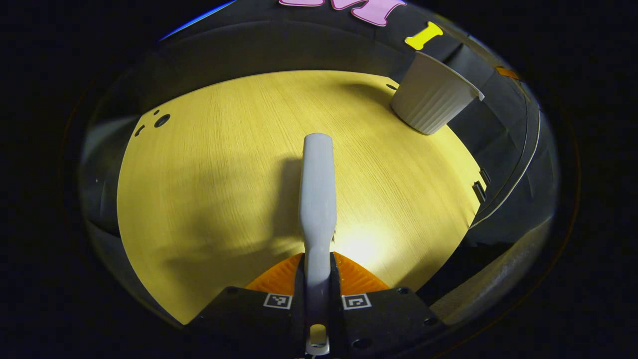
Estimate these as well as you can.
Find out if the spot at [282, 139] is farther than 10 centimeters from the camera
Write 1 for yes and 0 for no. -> 1
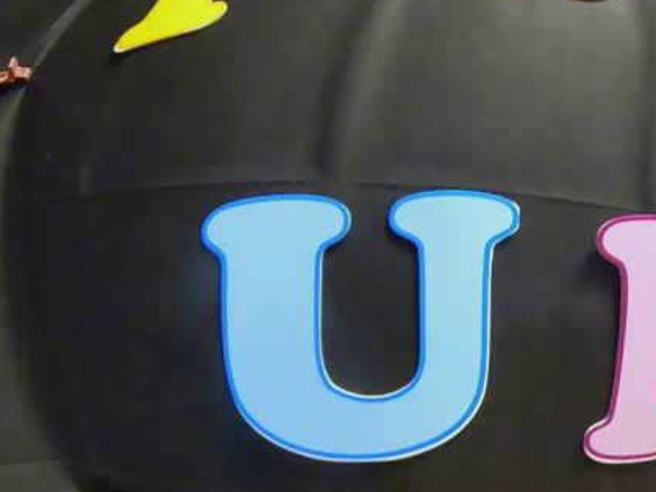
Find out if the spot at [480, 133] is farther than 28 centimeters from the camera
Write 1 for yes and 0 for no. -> 1
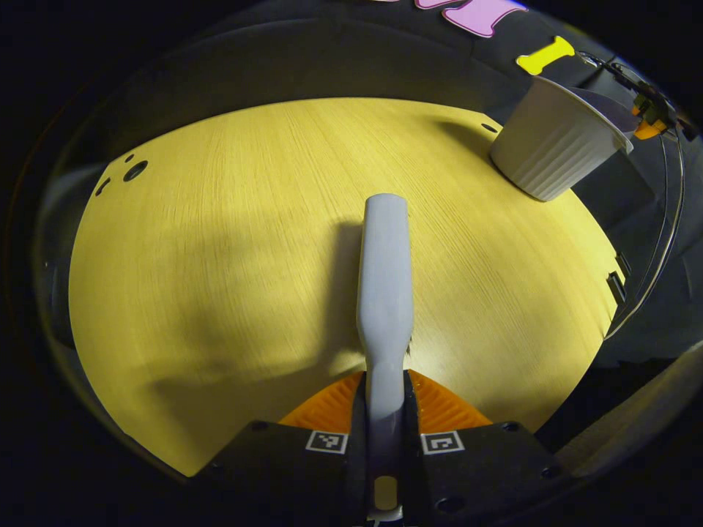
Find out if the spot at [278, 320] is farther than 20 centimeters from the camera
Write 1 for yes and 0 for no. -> 0
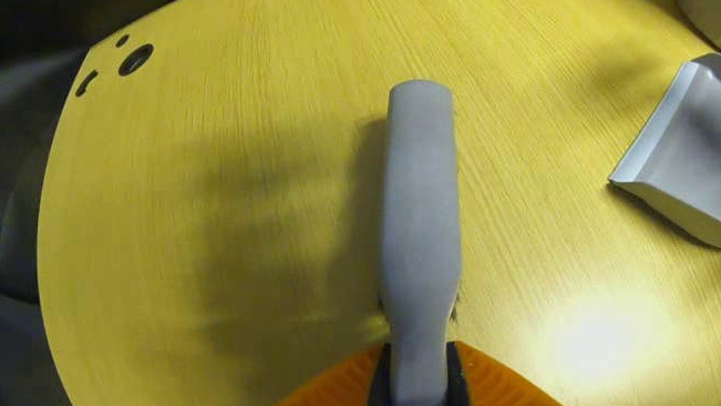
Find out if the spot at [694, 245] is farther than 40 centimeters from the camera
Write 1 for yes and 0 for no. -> 0
